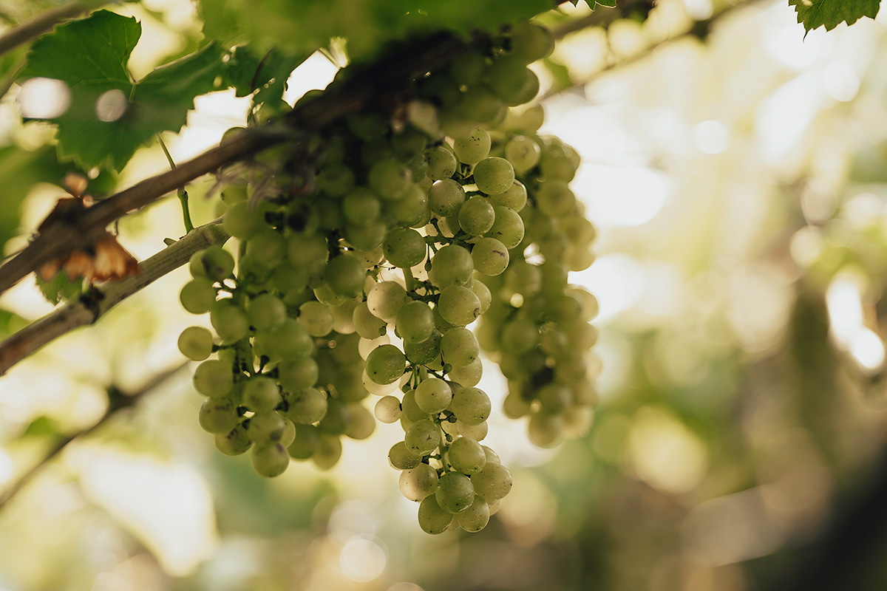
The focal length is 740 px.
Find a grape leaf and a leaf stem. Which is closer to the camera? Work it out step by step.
Grape leaf: at (112, 89), depth: about 30.5 cm
Leaf stem: at (180, 190), depth: about 24.8 cm
Compare the depths: 24.8 < 30.5
Closer to the camera: leaf stem
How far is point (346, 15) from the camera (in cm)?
20.6
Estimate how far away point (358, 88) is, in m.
0.23
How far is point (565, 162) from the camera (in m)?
0.32
